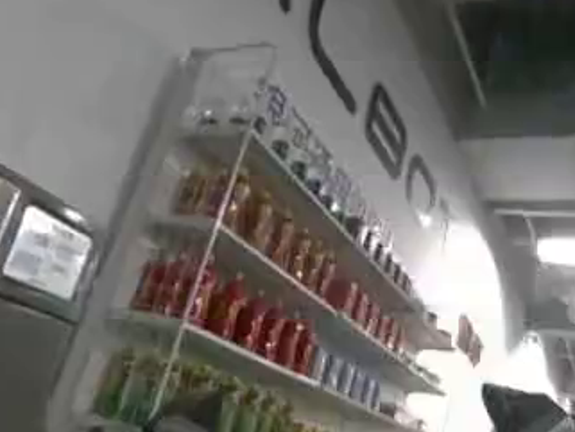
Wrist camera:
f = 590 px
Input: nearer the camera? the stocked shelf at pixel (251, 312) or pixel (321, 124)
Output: the stocked shelf at pixel (251, 312)
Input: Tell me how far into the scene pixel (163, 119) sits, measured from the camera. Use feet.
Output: 5.9 ft
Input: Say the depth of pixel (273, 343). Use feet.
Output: 6.5 ft
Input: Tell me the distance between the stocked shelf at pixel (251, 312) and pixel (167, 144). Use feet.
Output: 1.9 ft
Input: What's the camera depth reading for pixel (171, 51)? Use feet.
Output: 6.0 ft
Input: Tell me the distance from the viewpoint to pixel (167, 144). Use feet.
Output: 5.8 ft
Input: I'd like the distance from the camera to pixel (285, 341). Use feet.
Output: 6.6 ft
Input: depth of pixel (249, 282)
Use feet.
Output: 6.1 ft
